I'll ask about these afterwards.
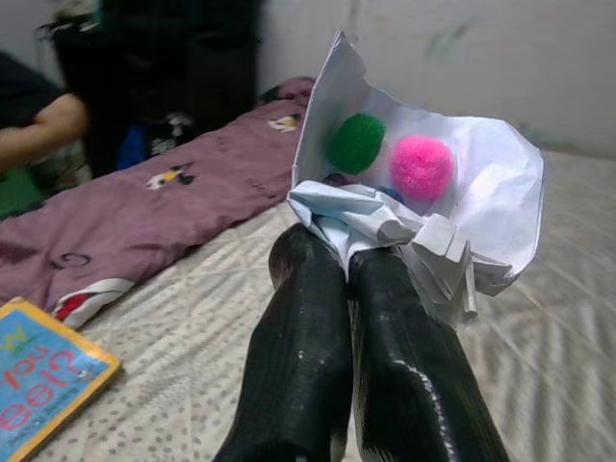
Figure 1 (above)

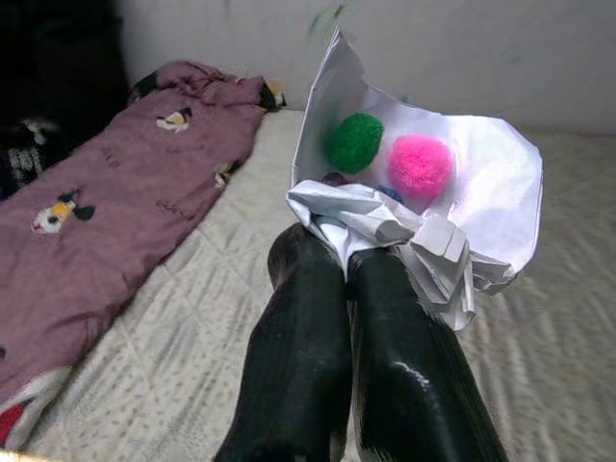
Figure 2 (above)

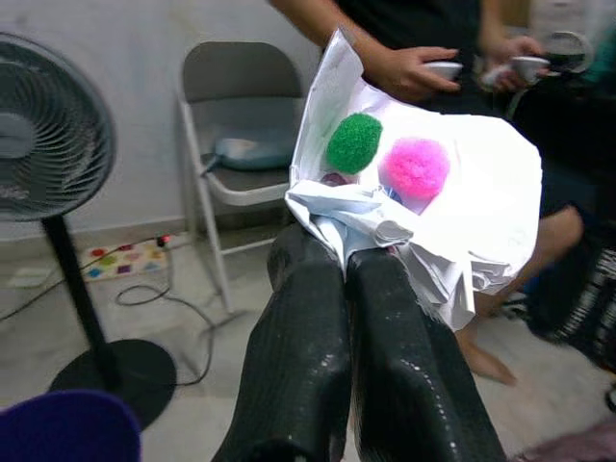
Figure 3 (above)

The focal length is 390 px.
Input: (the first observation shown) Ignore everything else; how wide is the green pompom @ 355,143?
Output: The width across the green pompom @ 355,143 works out to 0.016 meters.
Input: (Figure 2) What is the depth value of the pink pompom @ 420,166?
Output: The distance between the lens and the pink pompom @ 420,166 is 0.121 meters.
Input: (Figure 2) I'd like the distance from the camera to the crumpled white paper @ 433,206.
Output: From the lens, the crumpled white paper @ 433,206 is about 0.123 meters away.
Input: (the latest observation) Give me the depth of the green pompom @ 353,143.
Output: Looking through the camera, the green pompom @ 353,143 is about 0.106 meters away.
